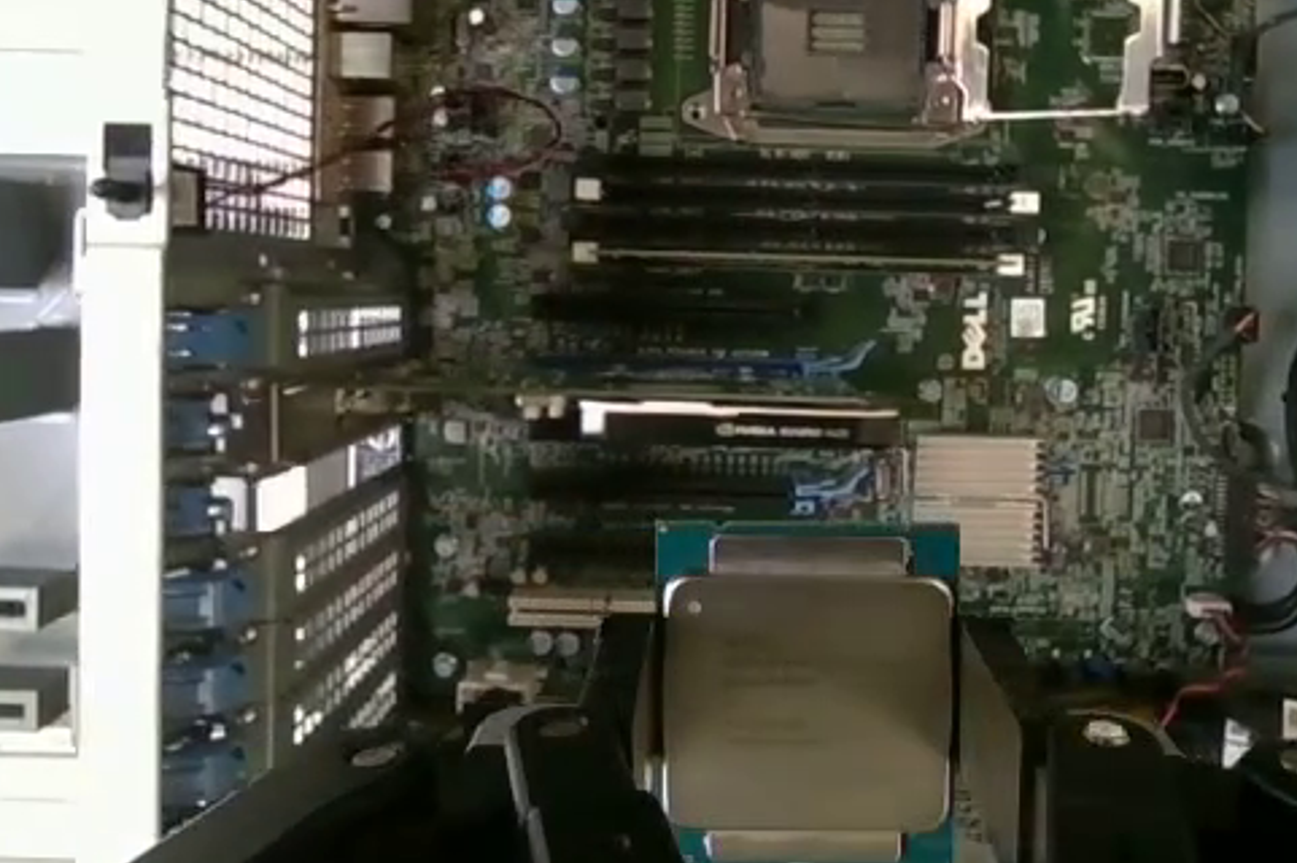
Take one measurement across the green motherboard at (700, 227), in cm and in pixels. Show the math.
Physical size ≈ 28.7 cm
Opposite edges: (405, 227), (1244, 227)
Size in the image = 1244 − 405 = 839 px
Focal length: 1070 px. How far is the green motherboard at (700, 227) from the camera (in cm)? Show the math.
Depth = focal length × physical size ÷ size in the image = 1070 × 28.7 ÷ 839 = 36.6 cm
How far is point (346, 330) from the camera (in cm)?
30.3
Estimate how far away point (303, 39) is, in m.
0.316
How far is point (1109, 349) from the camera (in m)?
0.366
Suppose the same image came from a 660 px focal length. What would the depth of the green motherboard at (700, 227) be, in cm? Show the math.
Depth = focal length × physical size ÷ size in the image = 660 × 28.7 ÷ 839 = 22.6 cm
